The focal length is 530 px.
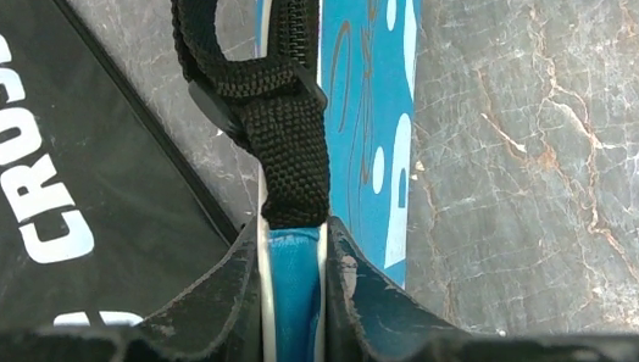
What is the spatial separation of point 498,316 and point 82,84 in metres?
0.332

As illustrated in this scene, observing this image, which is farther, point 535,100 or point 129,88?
point 129,88

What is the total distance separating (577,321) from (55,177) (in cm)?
35.1

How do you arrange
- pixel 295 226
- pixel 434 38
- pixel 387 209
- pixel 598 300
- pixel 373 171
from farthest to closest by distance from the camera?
pixel 434 38 → pixel 598 300 → pixel 387 209 → pixel 373 171 → pixel 295 226

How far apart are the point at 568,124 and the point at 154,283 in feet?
0.916

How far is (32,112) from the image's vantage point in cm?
38.5

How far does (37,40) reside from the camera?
0.405 meters

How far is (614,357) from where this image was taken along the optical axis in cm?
3.4

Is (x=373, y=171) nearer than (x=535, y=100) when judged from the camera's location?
Yes

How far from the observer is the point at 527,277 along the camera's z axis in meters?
0.312

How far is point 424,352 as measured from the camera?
3.8cm

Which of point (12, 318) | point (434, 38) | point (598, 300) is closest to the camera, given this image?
point (598, 300)

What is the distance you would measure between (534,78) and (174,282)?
0.858 ft

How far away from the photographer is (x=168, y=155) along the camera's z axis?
37.2 cm

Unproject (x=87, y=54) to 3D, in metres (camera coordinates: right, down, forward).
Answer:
(-0.180, -0.098, 0.399)

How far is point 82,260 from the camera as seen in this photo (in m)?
0.363

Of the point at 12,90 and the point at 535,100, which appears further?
the point at 12,90

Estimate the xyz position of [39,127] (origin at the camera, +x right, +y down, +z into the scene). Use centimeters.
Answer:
(-20.6, -4.0, 38.0)

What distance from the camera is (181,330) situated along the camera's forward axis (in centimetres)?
7.4

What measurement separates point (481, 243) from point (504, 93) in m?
0.091

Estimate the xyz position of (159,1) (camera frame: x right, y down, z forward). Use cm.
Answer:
(-12.2, -13.6, 39.2)

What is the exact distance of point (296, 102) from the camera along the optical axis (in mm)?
101
